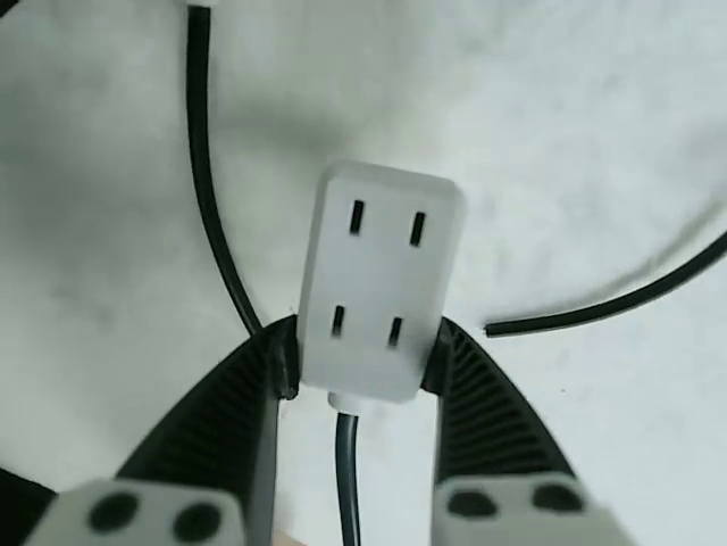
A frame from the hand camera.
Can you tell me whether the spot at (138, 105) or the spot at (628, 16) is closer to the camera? the spot at (628, 16)
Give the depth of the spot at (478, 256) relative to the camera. roughly 16.6 cm
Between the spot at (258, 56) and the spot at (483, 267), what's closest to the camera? the spot at (258, 56)
